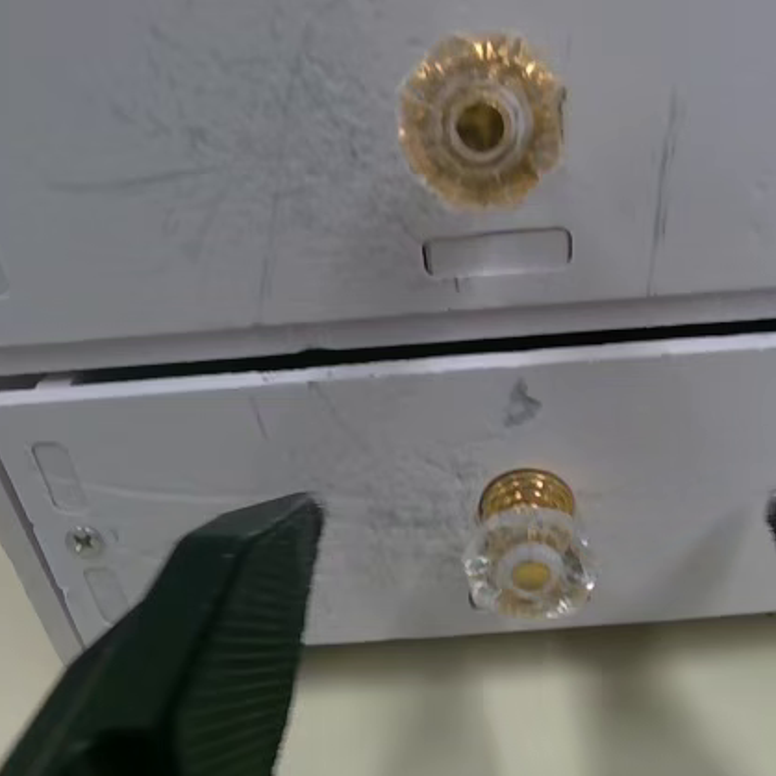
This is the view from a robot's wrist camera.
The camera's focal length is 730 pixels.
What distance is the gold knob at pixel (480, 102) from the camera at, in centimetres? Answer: Roughly 8.2 cm.
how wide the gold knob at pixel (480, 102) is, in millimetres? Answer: Somewhere near 19 mm.
